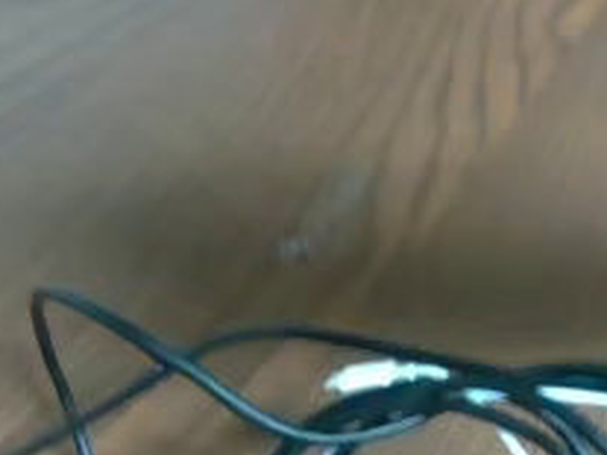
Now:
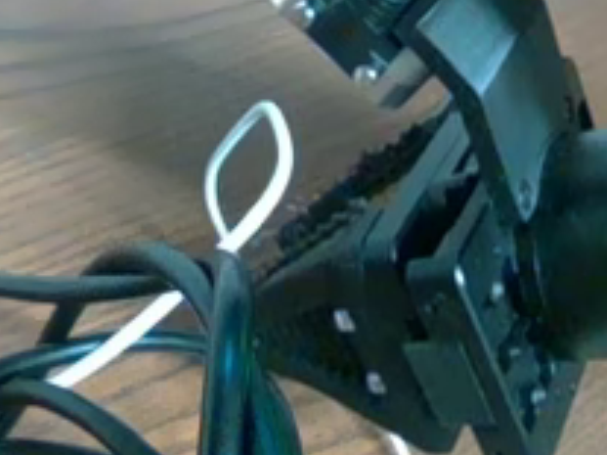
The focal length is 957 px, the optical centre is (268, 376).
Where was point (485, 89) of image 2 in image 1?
moved
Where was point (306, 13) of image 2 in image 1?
moved
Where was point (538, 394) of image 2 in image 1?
moved
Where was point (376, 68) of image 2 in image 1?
moved
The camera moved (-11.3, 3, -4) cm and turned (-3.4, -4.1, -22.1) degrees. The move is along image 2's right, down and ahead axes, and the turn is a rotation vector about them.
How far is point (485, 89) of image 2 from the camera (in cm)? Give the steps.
Same point in image 1: it moved, so can't triangulate
Estimated depth ~ 20.2 cm
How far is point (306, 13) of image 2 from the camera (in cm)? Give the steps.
Same point in image 1: it moved, so can't triangulate
Estimated depth ~ 20.6 cm
